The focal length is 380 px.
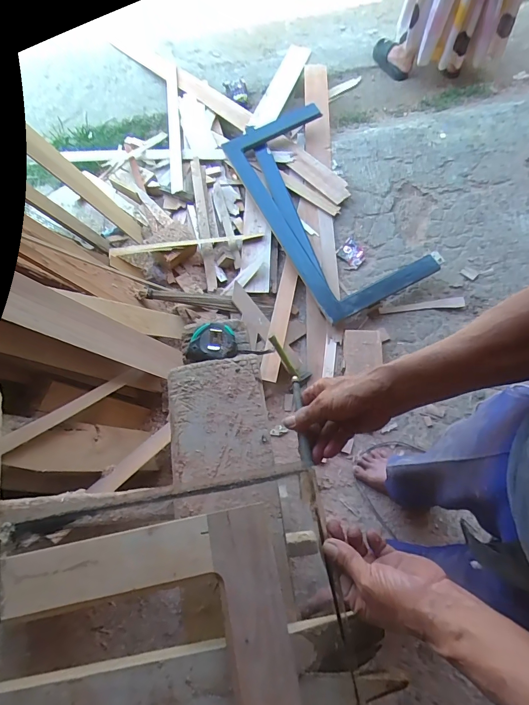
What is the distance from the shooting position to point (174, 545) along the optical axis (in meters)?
0.431

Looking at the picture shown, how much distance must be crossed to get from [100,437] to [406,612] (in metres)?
0.847

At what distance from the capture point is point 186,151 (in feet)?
5.053

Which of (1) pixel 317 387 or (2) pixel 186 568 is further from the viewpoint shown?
(1) pixel 317 387

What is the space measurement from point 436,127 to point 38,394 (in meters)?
1.749

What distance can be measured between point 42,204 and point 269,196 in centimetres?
75.6

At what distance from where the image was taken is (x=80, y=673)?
0.420m

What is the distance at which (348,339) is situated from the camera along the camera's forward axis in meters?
1.247

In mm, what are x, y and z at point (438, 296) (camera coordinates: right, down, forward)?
(618, -199, 1342)

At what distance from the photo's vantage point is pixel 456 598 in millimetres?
346

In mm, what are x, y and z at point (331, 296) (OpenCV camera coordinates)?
(231, -192, 1292)

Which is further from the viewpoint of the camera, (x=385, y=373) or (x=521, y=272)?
(x=521, y=272)

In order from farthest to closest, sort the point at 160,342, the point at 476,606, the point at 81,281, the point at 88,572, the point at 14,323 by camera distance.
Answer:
1. the point at 160,342
2. the point at 81,281
3. the point at 14,323
4. the point at 88,572
5. the point at 476,606

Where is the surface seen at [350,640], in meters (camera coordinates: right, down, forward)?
(0.099, 0.329, 0.430)

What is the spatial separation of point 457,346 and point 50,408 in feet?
2.913

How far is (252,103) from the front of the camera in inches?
68.81

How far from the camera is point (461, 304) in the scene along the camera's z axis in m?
1.309

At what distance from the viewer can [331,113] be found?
161.1 centimetres

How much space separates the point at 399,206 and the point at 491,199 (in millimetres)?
348

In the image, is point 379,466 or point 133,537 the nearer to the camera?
point 133,537

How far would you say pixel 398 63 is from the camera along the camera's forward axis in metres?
1.695

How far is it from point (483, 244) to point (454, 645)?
55.40 inches

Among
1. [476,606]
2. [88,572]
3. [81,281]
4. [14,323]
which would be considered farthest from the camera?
[81,281]
